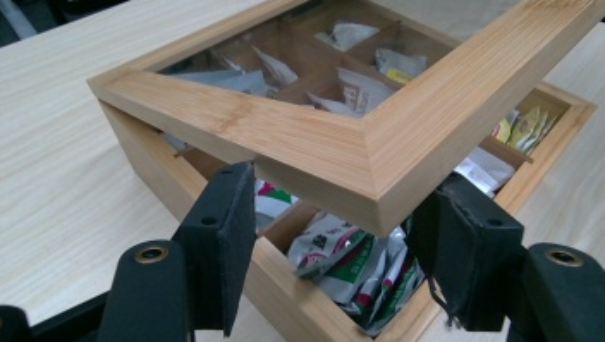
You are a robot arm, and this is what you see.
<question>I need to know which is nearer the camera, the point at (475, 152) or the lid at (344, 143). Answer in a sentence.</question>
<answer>Between the point at (475, 152) and the lid at (344, 143), the lens is nearest to the lid at (344, 143).</answer>
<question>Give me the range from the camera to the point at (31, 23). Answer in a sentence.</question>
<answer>From the lens, the point at (31, 23) is about 1578mm away.</answer>
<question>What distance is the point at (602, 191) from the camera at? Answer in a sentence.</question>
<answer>Relative to the camera, the point at (602, 191) sits at a depth of 286mm.</answer>
